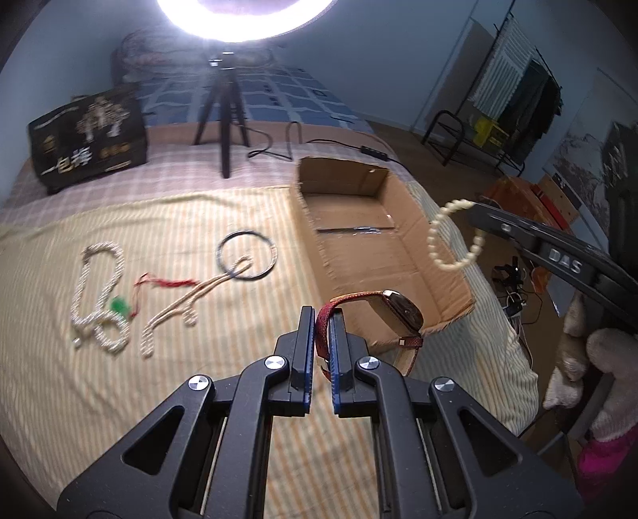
| the spot at (433, 95) to the spot at (283, 82) straight line (cm) | 151.3 |
| the spot at (184, 133) camera range (cm) | 40.8 |
| the spot at (318, 439) z-depth (cm) | 17.6 |
